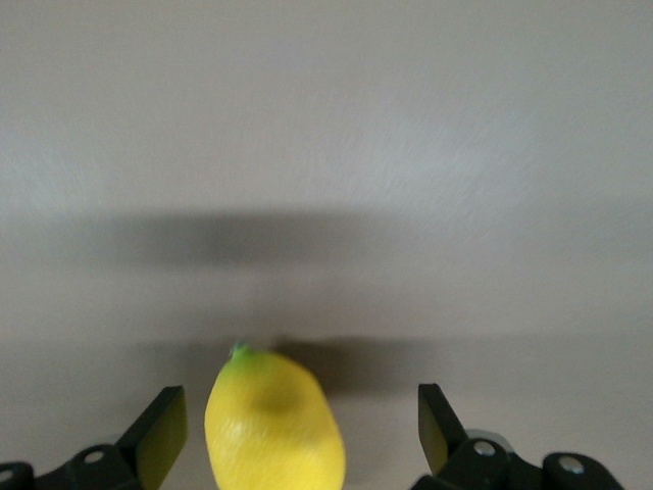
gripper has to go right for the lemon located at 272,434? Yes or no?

no

